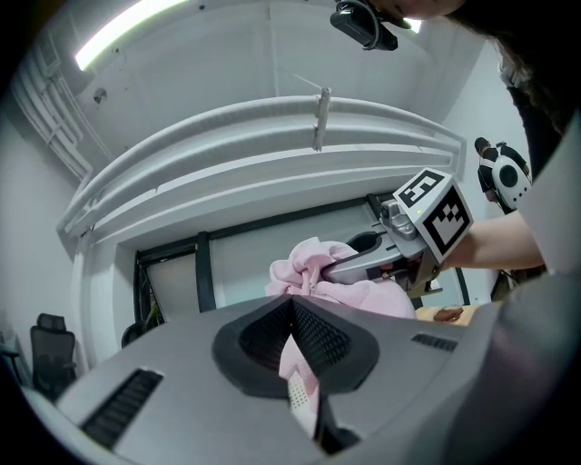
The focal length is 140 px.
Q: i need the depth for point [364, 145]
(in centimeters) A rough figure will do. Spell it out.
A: One hundred five centimetres
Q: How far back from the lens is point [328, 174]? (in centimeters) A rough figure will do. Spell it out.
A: One hundred five centimetres
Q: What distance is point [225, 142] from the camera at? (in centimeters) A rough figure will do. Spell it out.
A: Seventy-one centimetres
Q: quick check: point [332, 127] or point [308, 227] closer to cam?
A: Point [332, 127]
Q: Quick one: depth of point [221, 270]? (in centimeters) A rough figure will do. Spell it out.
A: One hundred ten centimetres
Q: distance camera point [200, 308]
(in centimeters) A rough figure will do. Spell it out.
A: Eighty-eight centimetres
